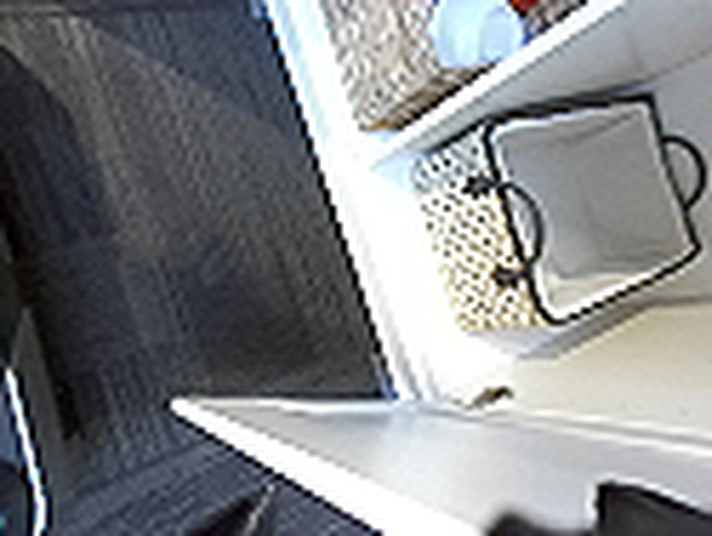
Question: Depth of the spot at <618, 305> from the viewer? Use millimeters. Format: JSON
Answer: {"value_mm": 1032}

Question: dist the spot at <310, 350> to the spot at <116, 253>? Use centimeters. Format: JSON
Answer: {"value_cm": 32.9}

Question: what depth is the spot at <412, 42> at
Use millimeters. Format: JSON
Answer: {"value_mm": 658}

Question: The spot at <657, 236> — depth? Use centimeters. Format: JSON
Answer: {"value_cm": 90.0}

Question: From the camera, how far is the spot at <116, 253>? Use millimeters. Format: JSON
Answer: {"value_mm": 701}

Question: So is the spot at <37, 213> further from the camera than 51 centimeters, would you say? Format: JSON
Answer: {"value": true}

